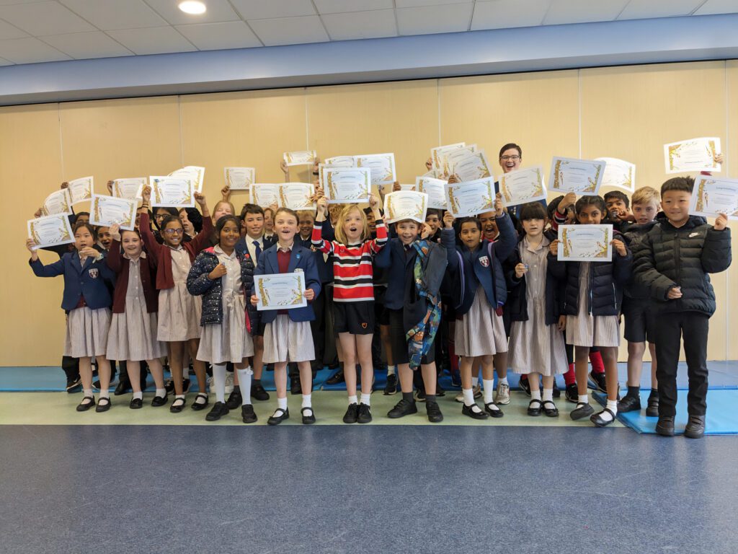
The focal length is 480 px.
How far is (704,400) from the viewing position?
3.07 m

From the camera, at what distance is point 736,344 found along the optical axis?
5.13m

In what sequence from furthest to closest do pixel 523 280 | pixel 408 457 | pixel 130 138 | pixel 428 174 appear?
pixel 130 138, pixel 428 174, pixel 523 280, pixel 408 457

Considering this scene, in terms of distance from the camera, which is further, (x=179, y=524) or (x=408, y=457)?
(x=408, y=457)

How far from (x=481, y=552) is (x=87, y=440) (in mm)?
2774

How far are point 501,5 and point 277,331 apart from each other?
3544 mm

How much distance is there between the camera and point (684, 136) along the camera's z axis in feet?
16.7

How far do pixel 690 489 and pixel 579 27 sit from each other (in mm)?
4342

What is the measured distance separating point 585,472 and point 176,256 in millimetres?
3326

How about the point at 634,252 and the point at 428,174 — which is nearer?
the point at 634,252

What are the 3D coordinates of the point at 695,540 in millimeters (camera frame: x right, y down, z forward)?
(1327, 1070, 1956)

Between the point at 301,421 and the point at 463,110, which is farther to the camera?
the point at 463,110

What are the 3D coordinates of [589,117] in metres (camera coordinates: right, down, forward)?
(2.37, -1.71, 5.18)

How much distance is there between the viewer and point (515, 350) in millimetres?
3537

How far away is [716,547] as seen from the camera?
191 centimetres

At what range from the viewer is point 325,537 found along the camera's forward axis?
205cm

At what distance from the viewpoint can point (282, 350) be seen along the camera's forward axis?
11.4ft

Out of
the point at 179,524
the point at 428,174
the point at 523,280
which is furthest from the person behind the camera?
the point at 428,174

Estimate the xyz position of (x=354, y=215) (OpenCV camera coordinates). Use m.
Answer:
(-0.11, -0.45, 3.48)

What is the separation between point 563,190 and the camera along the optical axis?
11.1 ft

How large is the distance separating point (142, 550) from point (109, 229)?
9.50ft

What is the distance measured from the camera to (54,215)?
3.89 meters

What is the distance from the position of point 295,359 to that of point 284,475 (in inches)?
36.9
